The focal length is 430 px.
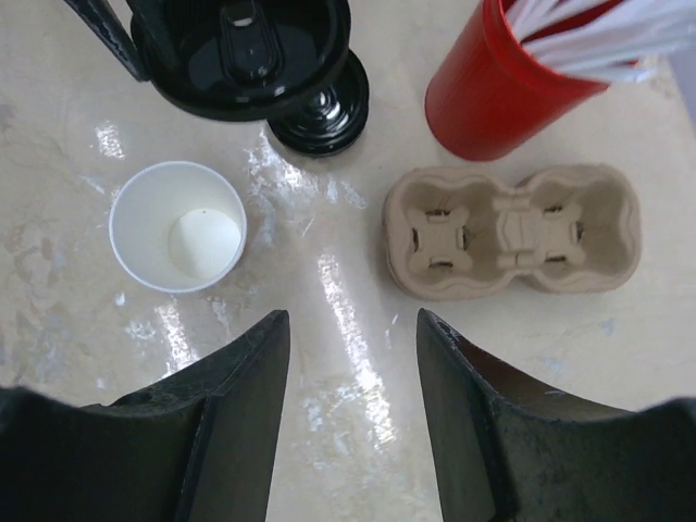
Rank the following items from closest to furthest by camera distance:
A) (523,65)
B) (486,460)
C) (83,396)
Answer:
1. (486,460)
2. (523,65)
3. (83,396)

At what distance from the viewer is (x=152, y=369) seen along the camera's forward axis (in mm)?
358

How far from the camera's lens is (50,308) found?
0.351 meters

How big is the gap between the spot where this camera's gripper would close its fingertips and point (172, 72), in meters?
0.125

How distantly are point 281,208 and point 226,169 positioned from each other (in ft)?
0.193

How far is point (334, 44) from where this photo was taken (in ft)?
0.582

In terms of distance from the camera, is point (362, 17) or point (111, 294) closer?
point (111, 294)

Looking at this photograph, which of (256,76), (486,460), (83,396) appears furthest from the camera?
(83,396)

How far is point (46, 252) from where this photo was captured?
0.353 meters

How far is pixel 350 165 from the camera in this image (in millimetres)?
395

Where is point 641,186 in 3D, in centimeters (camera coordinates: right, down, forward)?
(29.3, -8.4, 43.6)

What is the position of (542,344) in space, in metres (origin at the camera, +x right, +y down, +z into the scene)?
(0.178, 0.073, 0.408)

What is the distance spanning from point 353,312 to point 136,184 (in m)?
0.201

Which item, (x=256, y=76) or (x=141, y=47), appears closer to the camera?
(x=141, y=47)

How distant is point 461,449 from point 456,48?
1.079 feet

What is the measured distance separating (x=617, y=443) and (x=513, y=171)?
0.413 metres

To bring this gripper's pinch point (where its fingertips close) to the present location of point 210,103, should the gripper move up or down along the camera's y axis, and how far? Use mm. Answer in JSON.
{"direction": "up", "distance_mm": 85}

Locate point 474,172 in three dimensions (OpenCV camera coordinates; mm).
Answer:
(94, -76, 341)

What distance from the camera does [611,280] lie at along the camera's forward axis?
349mm

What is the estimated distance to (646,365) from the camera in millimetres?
421

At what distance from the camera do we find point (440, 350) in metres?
0.106

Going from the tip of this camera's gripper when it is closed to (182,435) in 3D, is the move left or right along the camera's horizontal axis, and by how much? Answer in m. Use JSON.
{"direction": "left", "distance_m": 0.022}

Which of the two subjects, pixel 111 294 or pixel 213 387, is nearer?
pixel 213 387

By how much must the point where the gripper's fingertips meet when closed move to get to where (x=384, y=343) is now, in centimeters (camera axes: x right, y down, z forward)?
(2.6, 5.0, 23.7)

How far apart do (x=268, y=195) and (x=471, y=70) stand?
19.5 cm

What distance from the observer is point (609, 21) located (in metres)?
0.273

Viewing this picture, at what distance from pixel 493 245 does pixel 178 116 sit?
0.963 ft
